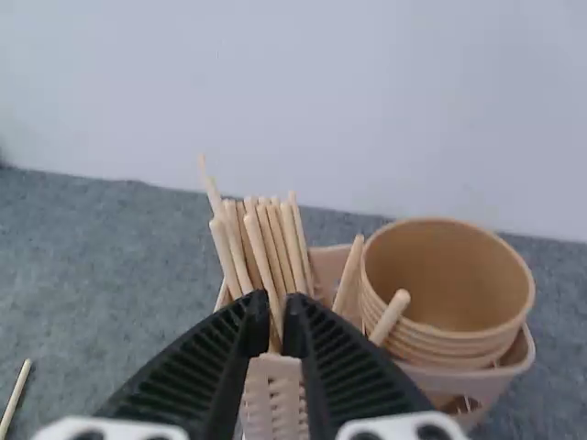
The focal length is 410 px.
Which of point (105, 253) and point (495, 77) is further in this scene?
point (105, 253)

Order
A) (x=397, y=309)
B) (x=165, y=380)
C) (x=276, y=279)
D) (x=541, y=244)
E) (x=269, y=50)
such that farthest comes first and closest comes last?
(x=541, y=244), (x=269, y=50), (x=276, y=279), (x=397, y=309), (x=165, y=380)

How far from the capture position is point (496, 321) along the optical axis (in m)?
0.210

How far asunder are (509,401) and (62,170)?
587 millimetres

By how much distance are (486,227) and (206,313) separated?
1.064ft

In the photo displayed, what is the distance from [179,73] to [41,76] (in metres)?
0.175

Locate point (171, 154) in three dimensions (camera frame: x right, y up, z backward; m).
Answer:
(-0.161, 0.082, -0.512)

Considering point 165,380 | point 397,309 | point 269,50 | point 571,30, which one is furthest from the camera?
point 269,50

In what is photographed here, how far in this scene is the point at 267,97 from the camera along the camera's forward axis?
0.434 m

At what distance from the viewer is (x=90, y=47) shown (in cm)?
44.2

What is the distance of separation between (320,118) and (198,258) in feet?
0.647

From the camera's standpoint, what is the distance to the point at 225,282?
20.6 centimetres

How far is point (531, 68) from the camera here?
14.18 inches

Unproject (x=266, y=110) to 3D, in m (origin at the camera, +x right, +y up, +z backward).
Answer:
(-0.039, 0.118, -0.444)

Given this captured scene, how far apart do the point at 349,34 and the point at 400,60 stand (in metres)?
0.052

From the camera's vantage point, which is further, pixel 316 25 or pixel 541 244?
pixel 541 244

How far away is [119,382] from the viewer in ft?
1.101

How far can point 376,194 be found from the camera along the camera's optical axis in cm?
48.2

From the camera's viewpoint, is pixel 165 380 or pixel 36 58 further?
pixel 36 58

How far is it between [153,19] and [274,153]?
17.9cm

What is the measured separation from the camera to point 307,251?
234 mm

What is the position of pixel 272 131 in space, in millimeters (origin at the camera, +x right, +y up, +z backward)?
(-33, 99, -459)

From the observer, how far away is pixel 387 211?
0.494 metres
